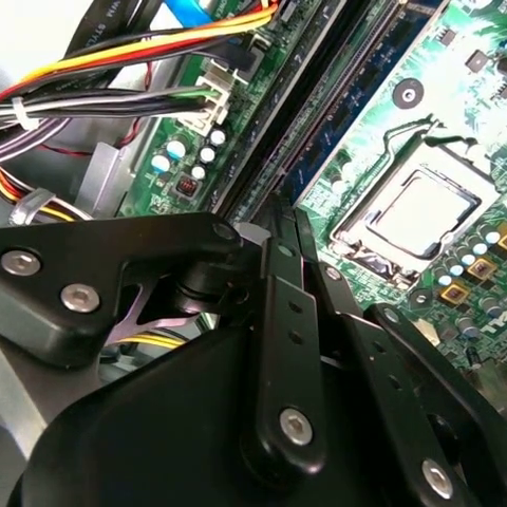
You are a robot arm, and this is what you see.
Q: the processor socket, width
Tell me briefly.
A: roughly 6.5 cm
